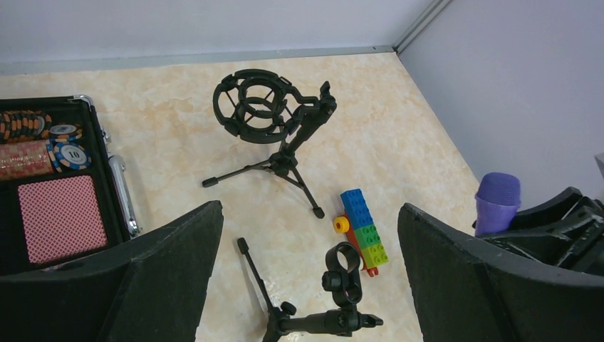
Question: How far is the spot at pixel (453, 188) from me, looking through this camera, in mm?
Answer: I'd say 736 mm.

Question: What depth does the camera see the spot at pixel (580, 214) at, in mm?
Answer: Roughly 328 mm from the viewpoint.

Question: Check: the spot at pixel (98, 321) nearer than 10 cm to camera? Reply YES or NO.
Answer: YES

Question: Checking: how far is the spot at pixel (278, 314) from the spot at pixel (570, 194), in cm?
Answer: Around 37.9 cm, point to point.

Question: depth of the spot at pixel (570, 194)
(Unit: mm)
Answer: That's 360 mm.

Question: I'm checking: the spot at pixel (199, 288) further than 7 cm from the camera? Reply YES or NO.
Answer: YES

